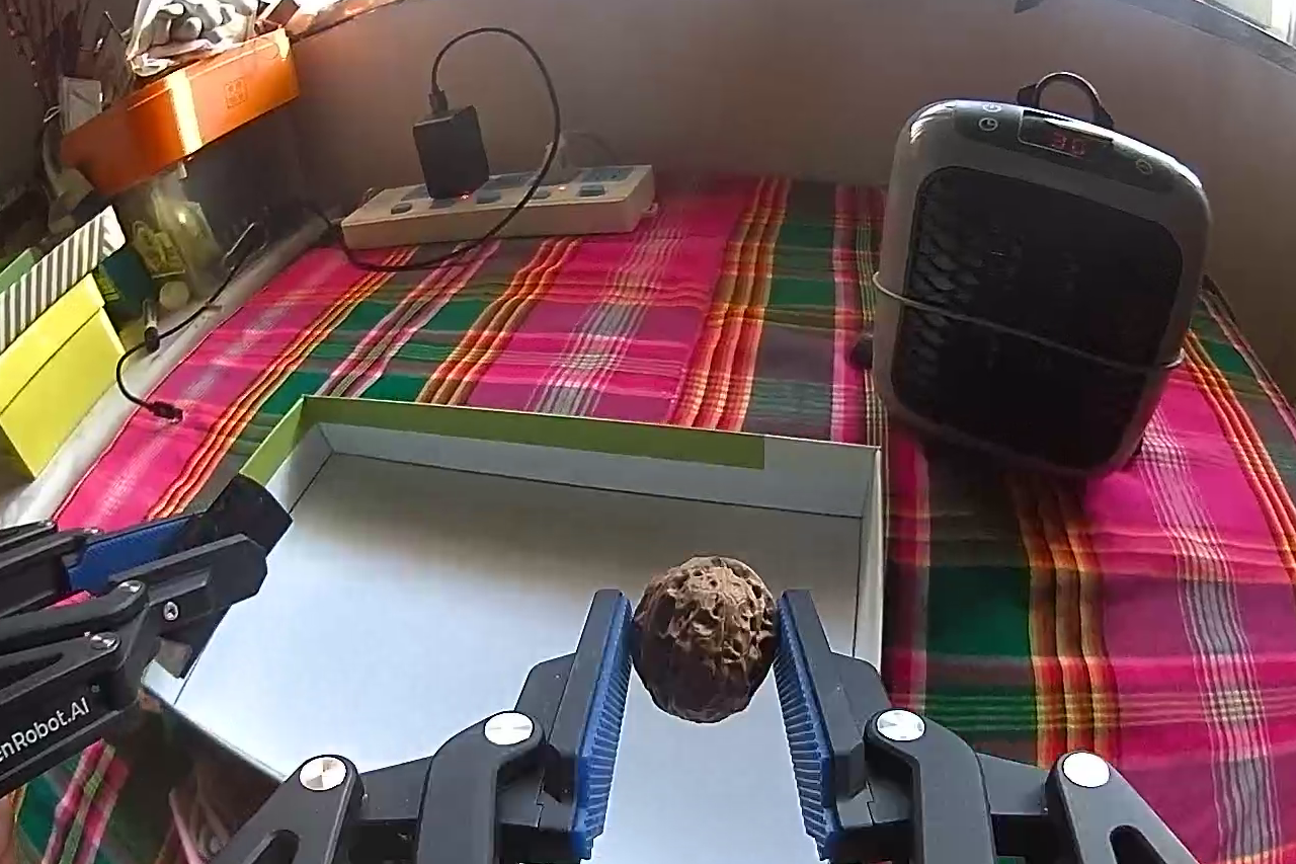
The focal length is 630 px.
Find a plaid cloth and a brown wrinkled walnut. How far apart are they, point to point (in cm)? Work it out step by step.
Plaid cloth: at (1181, 615), depth ≈ 17.4 cm
Brown wrinkled walnut: at (708, 629), depth ≈ 10.5 cm
Offset across the image ≈ 18.0 cm
Depth offset = 17.4 - 10.5 = 6.9 cm
Straight-line distance = √(offset across the image² + depth offset²) = √(18.0² + 6.9²) = 19.3 cm
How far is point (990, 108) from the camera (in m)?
0.164
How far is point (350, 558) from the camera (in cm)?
21.6
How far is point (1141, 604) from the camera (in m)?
0.179
